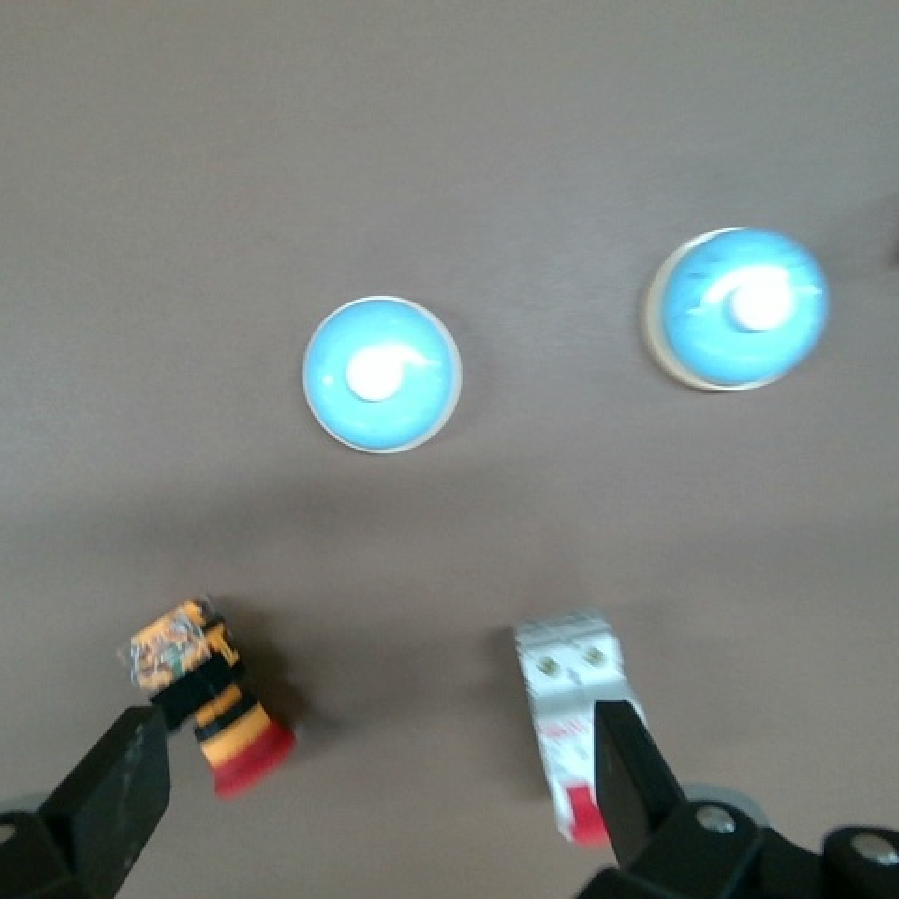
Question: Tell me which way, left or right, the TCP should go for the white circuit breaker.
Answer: Right

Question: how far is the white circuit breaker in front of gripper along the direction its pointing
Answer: 10.7 centimeters

